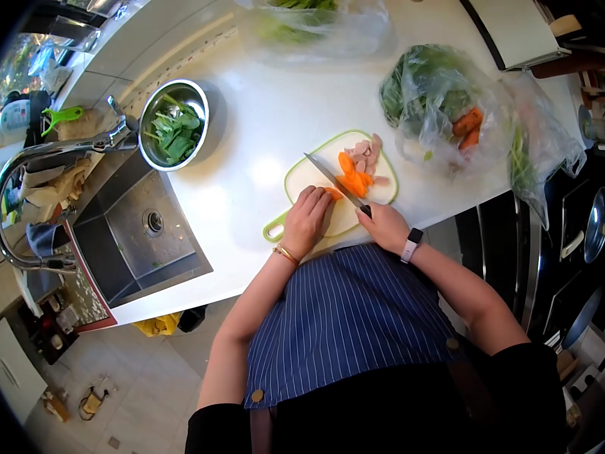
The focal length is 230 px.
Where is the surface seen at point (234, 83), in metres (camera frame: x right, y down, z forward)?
(-0.143, -0.288, 0.394)

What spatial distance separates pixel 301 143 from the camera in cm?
42.6

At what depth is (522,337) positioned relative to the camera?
0.17 metres

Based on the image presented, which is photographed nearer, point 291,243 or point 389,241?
point 389,241

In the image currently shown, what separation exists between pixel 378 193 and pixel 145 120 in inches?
21.04

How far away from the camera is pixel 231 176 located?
0.47m

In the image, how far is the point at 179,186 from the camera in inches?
19.19

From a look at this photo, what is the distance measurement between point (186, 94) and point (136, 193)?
486 mm

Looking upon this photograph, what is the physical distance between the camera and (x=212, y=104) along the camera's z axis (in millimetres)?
426

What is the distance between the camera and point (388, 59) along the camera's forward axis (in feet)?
1.18

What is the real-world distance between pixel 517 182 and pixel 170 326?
4.111 ft

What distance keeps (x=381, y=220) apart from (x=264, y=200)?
23.1 centimetres

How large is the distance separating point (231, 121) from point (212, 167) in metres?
0.10

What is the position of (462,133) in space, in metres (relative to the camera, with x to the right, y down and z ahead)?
(0.320, -0.191, 0.361)

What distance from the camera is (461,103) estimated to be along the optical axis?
1.065 feet

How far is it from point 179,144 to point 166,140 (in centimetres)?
5.2

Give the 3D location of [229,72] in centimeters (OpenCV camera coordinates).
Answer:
(-15.6, -31.6, 38.6)

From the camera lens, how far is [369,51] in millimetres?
343

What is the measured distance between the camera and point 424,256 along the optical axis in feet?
1.14
